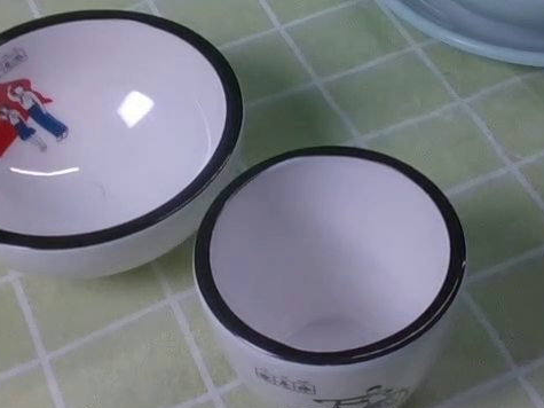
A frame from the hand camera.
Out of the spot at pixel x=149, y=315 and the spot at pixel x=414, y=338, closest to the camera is the spot at pixel x=414, y=338.
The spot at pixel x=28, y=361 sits 0.358 metres from the camera.
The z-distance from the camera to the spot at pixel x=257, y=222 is 0.308 metres.
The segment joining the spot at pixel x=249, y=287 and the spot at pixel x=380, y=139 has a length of 0.128 metres.
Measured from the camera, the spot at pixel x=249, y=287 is 0.303 metres away.
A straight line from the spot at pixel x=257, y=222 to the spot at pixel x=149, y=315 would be 0.077 metres long.
